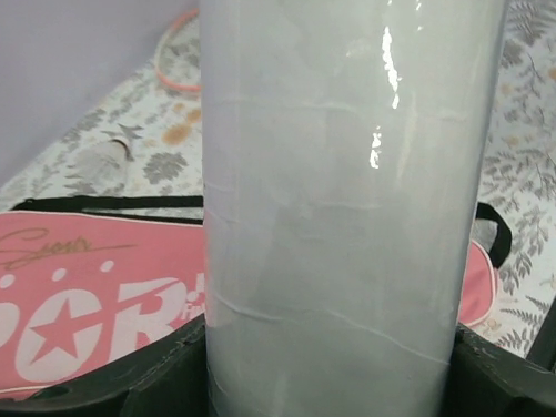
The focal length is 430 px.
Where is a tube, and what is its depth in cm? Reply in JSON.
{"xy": [347, 98], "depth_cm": 7.1}
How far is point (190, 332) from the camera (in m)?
0.114
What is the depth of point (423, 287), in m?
0.085
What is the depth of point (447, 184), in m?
0.081
